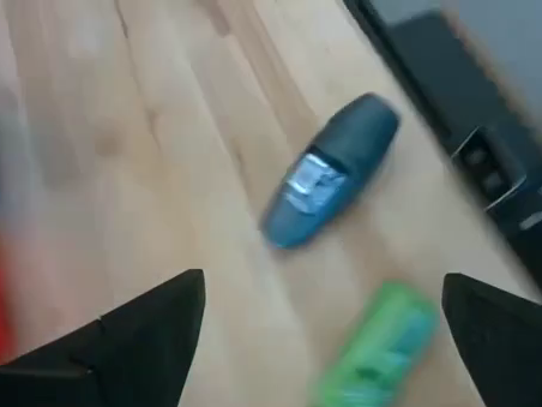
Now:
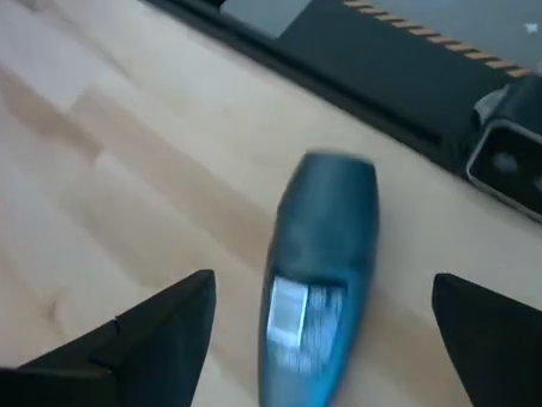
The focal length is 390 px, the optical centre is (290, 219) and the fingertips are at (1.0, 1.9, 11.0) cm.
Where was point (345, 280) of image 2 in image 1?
[351, 170]
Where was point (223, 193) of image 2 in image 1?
[296, 95]
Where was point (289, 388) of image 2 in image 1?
[285, 214]
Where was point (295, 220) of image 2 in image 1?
[339, 125]
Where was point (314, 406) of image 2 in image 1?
[293, 232]
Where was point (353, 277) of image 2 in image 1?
[356, 171]
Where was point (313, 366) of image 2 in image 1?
[306, 208]
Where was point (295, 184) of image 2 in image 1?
[349, 107]
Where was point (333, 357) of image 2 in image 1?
[321, 213]
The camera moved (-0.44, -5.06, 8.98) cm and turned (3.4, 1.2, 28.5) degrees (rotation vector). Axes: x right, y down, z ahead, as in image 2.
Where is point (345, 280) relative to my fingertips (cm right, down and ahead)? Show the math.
Match in image 1: (351, 170)
Lens distortion: small
Without the rotation = (351, 170) rotated by (-3.4, -1.2, -28.5) degrees = (318, 172)
Parallax in y = 172 − 280 = -108 px
Pixels from centre = 172 − 219 = -47 px
Depth = (focal length × move down − pixels from centre × move ahead) ÷ parallax = (390 × (-5.06) − (-47) × 8.98) ÷ (-108) = (-1973.4 − (-422.06)) ÷ (-108) = -1551.34 ÷ (-108) = 14.4 cm
Right of the camera = (x − centre x) × depth ÷ focal length = (345 − 290) × 14.4 ÷ 390 = 2.0 cm
Down from the camera = (y − centre y) × depth ÷ focal length = (280 − 219) × 14.4 ÷ 390 = 2.3 cm
Offset = (right, down, depth) − fingertips = (2.0, 2.3, 14.4) − (1.0, 1.9, 11.0) = (1.0, 0.4, 3.4) cm
Between the fingers? no
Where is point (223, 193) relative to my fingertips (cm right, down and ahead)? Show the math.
Match in image 1: (296, 95)
Lens distortion: small
Without the rotation = (296, 95) rotated by (-3.4, -1.2, -28.5) degrees = (235, 133)
Parallax in y = 133 − 193 = -60 px
Pixels from centre = 133 − 219 = -86 px
Depth = (focal length × move down − pixels from centre × move ahead) ÷ parallax = (390 × (-5.06) − (-86) × 8.98) ÷ (-60) = (-1973.4 − (-772.28)) ÷ (-60) = -1201.12 ÷ (-60) = 20.0 cm
Right of the camera = (x − centre x) × depth ÷ focal length = (223 − 290) × 20.0 ÷ 390 = -3.4 cm
Down from the camera = (y − centre y) × depth ÷ focal length = (193 − 219) × 20.0 ÷ 390 = -1.3 cm
Offset = (right, down, depth) − fingertips = (-3.4, -1.3, 20.0) − (1.0, 1.9, 11.0) = (-4.4, -3.2, 9.0) cm
Between the fingers? no
